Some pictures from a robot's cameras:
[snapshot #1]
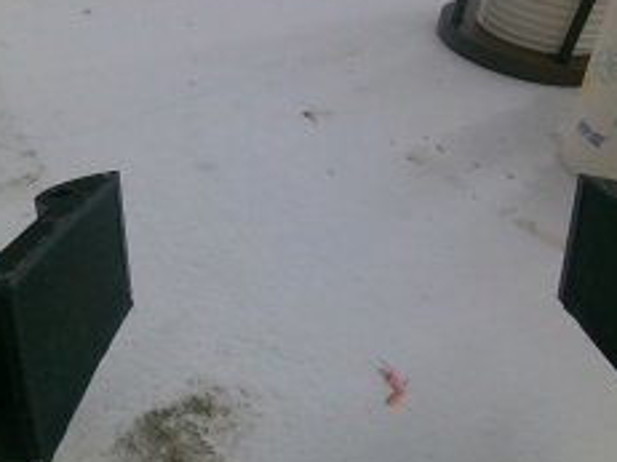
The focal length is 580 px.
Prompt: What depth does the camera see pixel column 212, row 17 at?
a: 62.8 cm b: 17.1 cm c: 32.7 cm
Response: c

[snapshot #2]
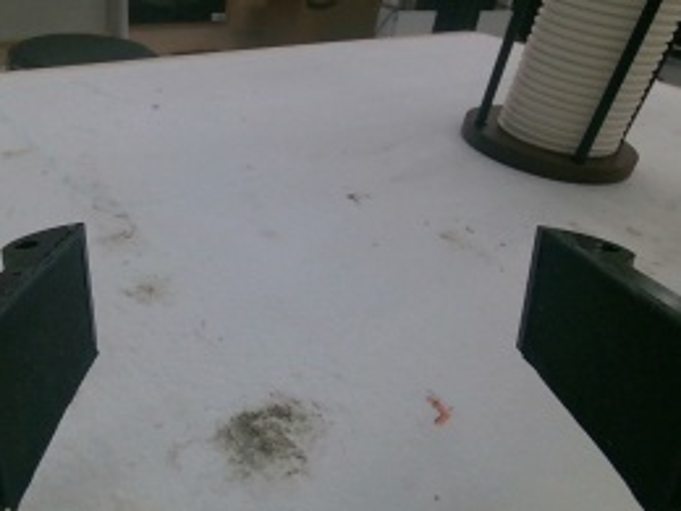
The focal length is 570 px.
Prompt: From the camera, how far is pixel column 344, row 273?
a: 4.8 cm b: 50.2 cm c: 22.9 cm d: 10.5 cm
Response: c

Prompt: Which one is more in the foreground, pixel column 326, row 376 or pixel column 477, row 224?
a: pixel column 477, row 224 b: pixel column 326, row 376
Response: b

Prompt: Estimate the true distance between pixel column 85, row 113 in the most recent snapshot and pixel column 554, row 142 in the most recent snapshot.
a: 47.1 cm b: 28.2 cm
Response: b

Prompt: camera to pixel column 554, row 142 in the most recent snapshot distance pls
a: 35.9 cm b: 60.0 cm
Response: a

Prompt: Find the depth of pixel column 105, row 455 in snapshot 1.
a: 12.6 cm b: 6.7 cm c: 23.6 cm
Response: a

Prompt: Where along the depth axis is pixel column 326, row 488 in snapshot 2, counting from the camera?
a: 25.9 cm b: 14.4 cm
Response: b

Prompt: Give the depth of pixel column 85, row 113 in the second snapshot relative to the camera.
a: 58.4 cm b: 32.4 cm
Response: b

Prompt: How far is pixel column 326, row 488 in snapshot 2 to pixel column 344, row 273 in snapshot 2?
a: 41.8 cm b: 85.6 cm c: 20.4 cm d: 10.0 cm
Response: d

